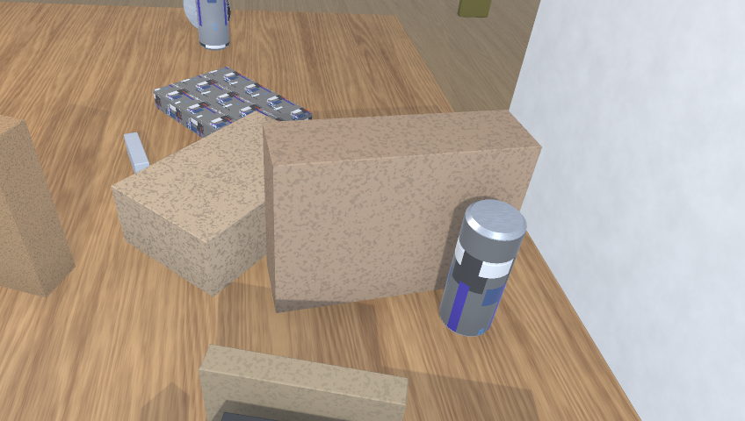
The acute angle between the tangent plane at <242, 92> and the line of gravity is 90 deg.
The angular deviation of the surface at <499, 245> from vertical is 0 deg.
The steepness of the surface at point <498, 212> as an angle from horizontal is 0 deg.
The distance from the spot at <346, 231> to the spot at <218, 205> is 13.7 cm.
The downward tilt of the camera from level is 39 deg.
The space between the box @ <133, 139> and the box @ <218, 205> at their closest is 6.1 cm.
